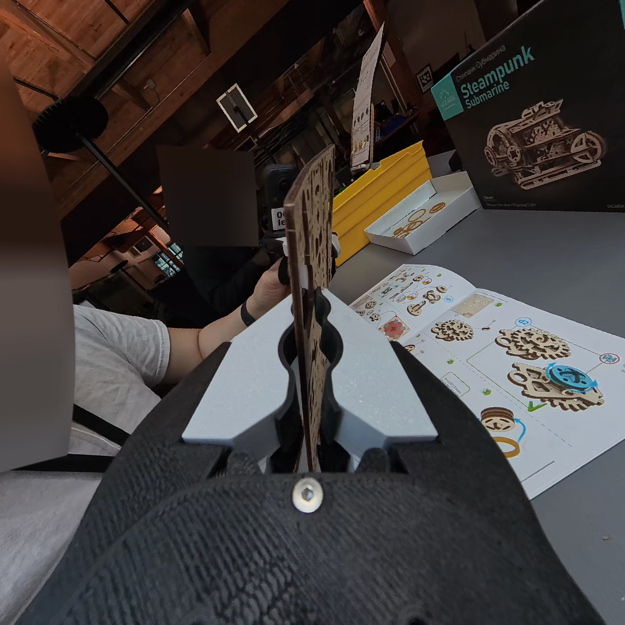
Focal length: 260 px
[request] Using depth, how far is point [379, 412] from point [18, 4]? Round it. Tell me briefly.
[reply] The estimated distance from point [18, 4] to point [379, 412] is 169 in.
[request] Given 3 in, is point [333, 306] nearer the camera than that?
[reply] No
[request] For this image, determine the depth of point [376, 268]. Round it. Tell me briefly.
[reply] Looking through the camera, point [376, 268] is about 18 in away.
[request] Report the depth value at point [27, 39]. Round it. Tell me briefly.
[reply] From where the picture was taken, point [27, 39] is about 98 in away.
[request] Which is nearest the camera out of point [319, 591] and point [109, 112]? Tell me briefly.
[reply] Comparing point [319, 591] and point [109, 112], the smaller distance from the camera belongs to point [319, 591].
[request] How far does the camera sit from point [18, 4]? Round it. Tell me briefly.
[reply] Measured from the camera, point [18, 4] is 89 in away.
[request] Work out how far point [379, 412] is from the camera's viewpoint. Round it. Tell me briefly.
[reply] In camera coordinates, point [379, 412] has a depth of 3 in.
